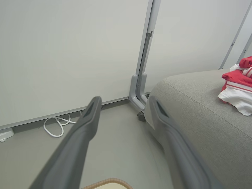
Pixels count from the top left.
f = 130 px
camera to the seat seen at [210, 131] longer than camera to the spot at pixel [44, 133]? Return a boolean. false
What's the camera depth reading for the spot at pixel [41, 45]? about 48.3 centimeters
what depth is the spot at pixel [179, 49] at about 88.7 centimeters
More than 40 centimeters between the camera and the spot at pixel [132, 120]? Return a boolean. true
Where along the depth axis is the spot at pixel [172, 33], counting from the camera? about 78.0 centimeters
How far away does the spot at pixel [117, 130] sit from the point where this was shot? about 71.8 centimeters
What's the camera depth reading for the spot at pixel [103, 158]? about 57.7 centimeters
